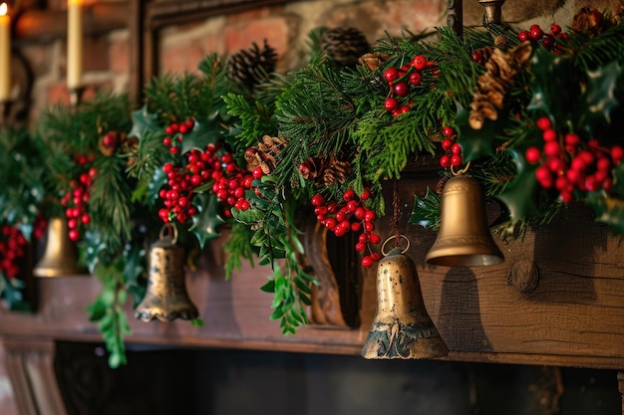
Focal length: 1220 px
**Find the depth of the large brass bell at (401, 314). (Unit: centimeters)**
126cm.

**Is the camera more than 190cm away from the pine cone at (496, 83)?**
No.

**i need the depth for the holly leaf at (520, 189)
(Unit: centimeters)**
115cm.

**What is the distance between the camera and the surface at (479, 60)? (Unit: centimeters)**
120cm.

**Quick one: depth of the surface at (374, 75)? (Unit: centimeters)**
125cm.

